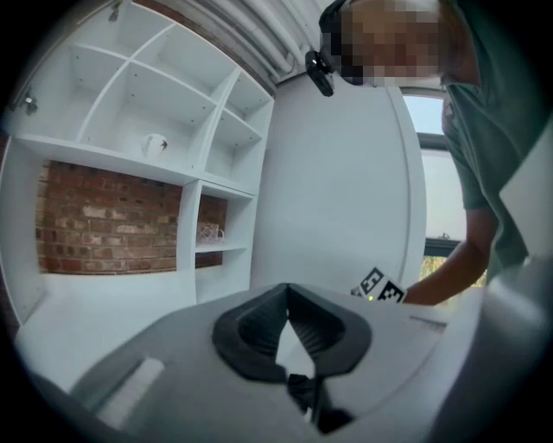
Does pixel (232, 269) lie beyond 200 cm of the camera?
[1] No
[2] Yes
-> 1
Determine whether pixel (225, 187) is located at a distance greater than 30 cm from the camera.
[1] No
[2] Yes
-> 2
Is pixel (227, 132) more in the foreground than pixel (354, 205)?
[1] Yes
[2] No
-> 1
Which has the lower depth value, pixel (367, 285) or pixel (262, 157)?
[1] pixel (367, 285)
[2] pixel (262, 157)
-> 1
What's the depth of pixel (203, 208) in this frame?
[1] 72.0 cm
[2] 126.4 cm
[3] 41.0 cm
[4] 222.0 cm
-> 1
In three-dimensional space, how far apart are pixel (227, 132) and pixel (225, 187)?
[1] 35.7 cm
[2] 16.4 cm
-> 1
